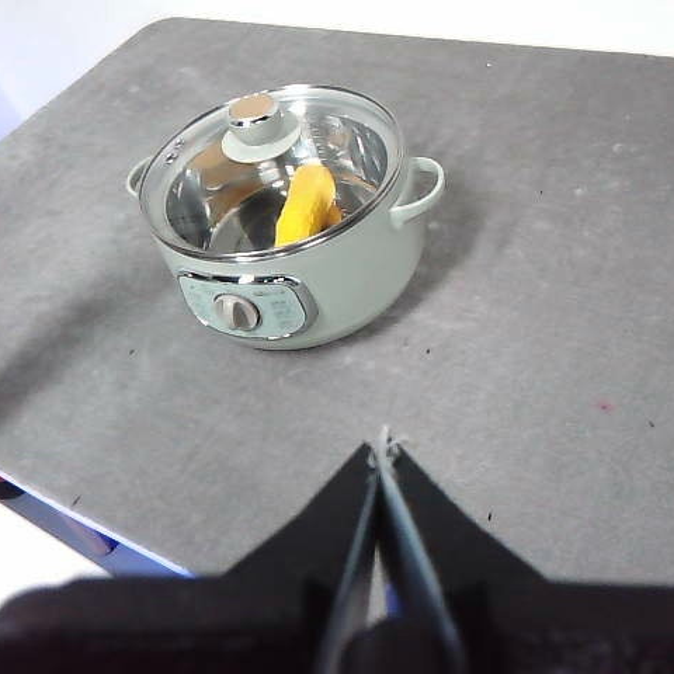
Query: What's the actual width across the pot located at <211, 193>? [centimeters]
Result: 21.6cm
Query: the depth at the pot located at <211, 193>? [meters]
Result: 0.623m
